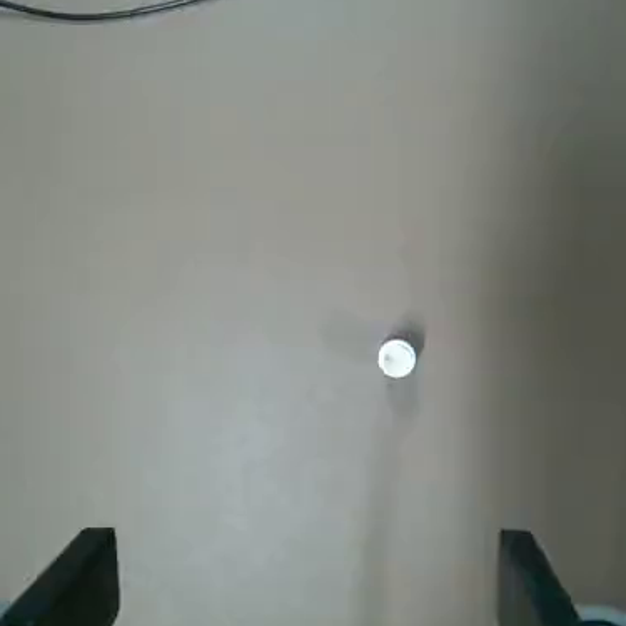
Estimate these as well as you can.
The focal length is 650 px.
(1) How far ahead of your fingertips is the vitamin box at (396, 359), counting only the way the gripper faces? (Unit: centimetres) Reply in plain English.
Solution: Something like 41.7 cm.
(2) Is it a move to the right to line the TCP up with the vitamin box at (396, 359)?
Solution: yes
